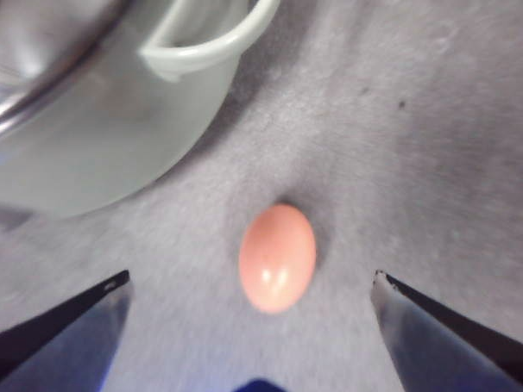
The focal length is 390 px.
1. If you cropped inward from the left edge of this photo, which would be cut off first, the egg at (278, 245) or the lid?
the lid
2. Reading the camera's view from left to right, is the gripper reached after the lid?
yes
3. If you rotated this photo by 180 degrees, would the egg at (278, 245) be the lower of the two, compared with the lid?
no
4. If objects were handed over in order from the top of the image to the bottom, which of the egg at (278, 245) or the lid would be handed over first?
the lid
